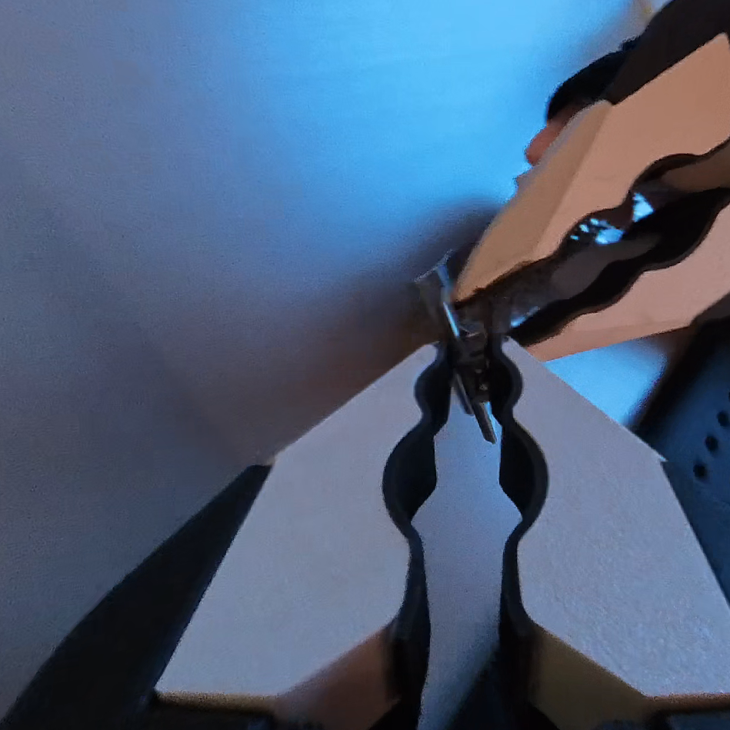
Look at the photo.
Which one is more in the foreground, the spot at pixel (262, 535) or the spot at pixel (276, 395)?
the spot at pixel (262, 535)
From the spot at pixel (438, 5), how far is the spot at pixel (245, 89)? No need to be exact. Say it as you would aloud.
twelve centimetres
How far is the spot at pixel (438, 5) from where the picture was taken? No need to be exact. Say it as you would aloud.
twenty-eight centimetres
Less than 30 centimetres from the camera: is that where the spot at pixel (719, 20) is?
yes
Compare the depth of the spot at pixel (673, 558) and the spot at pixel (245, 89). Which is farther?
the spot at pixel (245, 89)
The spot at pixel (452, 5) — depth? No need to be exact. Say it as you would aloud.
twenty-nine centimetres
